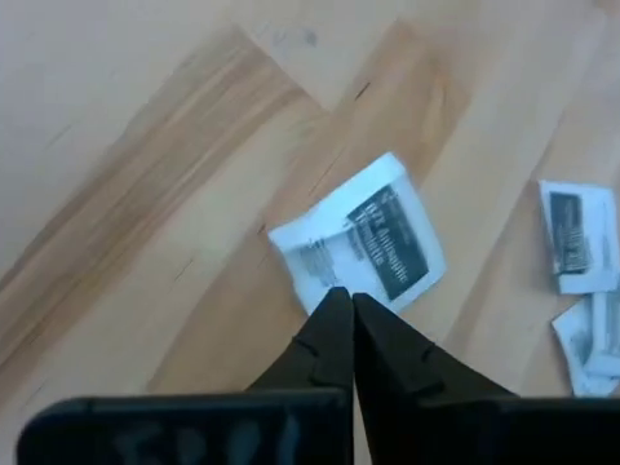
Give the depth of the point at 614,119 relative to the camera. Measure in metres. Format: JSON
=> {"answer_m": 0.200}
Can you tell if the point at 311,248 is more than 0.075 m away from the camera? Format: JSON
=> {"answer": true}
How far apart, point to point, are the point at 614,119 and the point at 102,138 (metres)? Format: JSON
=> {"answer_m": 0.224}
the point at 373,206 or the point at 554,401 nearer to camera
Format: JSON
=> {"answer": "point at 554,401"}
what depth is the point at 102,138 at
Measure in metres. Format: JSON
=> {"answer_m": 0.111}
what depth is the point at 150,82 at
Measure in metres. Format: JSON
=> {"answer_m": 0.116}
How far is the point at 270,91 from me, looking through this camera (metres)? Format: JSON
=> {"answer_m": 0.130}
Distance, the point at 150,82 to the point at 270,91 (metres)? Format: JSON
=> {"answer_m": 0.035}
